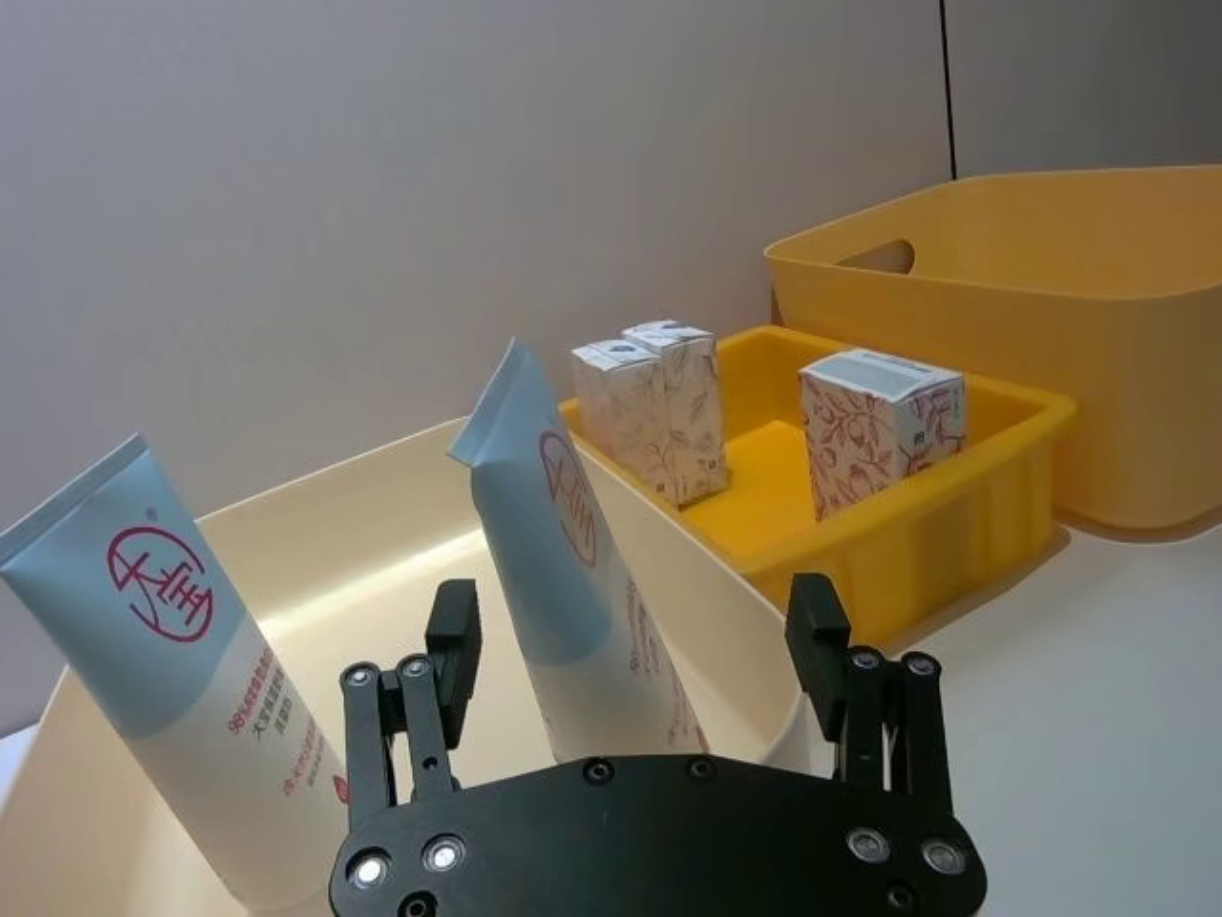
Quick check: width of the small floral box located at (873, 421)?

~0.070 metres.

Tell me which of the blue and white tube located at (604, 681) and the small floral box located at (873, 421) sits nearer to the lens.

The blue and white tube.

